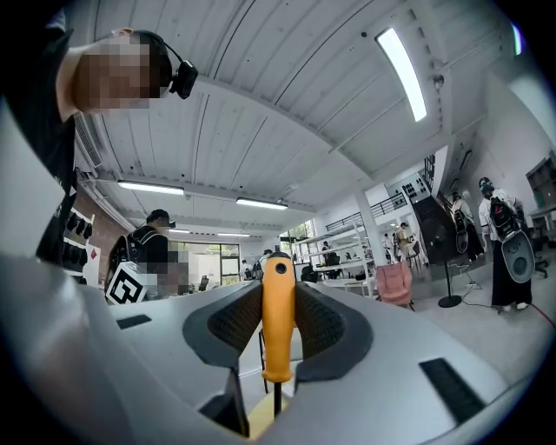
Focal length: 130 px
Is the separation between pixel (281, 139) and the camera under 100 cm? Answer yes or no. No.
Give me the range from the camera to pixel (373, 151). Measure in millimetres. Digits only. 2021
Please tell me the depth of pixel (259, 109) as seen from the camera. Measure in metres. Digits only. 1.156
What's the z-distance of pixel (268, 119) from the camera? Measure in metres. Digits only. 1.438
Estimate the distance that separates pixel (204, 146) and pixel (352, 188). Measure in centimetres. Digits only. 324.6
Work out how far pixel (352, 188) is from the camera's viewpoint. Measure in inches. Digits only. 118.9
